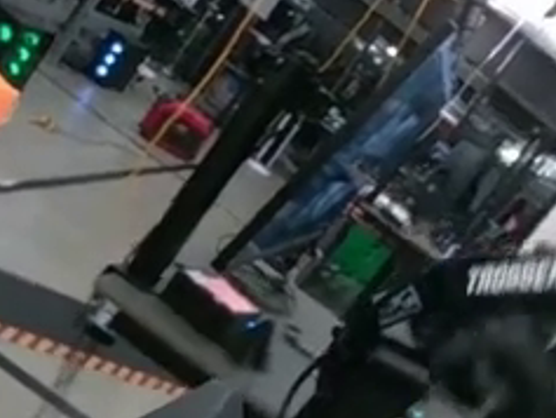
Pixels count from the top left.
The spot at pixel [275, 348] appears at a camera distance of 121 centimetres.
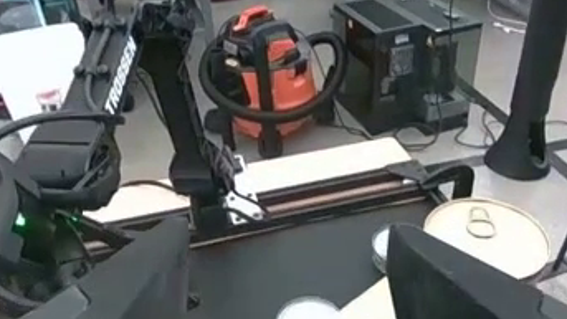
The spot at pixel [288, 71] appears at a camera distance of 237 centimetres.
